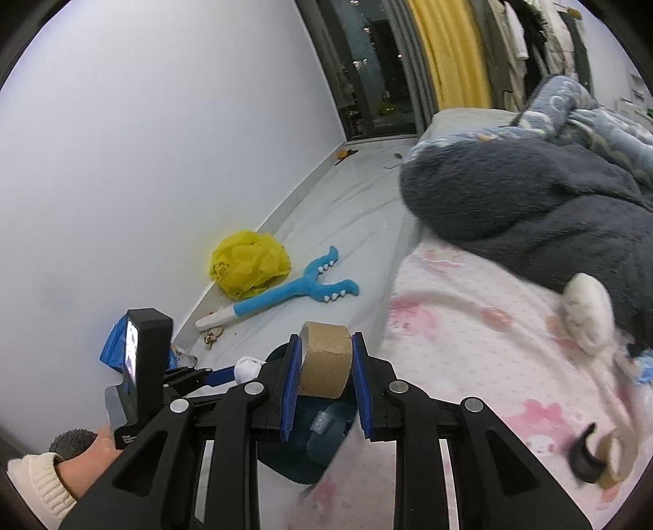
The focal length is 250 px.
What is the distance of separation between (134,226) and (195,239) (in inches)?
11.23

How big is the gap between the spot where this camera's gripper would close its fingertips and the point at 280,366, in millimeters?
41

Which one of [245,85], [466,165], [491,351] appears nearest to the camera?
[491,351]

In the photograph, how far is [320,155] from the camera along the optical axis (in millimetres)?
1752

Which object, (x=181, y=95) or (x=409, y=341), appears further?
(x=181, y=95)

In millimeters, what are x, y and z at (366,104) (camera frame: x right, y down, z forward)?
(357, -1522, 1842)

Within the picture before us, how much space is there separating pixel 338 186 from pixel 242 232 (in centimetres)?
80.0

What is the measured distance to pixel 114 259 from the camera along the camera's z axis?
2.079 feet

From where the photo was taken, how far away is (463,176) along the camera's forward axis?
0.211 meters

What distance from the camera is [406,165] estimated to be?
1.121 feet

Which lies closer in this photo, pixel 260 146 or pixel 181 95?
pixel 181 95

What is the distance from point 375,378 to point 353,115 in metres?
2.464

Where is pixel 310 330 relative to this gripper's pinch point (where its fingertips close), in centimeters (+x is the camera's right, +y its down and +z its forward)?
(-0.8, -1.0, -1.0)

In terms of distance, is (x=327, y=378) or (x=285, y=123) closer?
(x=327, y=378)

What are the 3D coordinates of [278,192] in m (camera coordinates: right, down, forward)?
(-0.273, -0.479, 1.382)

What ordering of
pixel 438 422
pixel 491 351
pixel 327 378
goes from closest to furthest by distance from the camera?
pixel 438 422
pixel 327 378
pixel 491 351

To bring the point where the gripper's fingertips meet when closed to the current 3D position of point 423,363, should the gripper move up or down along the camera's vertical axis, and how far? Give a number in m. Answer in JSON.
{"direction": "down", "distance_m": 0.037}

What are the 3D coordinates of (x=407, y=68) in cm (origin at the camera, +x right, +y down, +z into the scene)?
(55.9, -141.4, 121.2)

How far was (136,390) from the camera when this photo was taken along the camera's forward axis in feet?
0.421

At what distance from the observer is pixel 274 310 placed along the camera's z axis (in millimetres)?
936

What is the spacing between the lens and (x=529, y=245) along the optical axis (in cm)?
18.2

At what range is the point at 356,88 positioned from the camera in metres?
1.734

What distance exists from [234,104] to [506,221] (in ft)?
4.223

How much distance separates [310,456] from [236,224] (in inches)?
39.73

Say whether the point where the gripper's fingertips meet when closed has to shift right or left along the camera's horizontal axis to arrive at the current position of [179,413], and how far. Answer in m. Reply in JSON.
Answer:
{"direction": "left", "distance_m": 0.046}

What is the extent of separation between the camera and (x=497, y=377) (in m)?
0.147

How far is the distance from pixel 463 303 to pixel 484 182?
12.1 centimetres
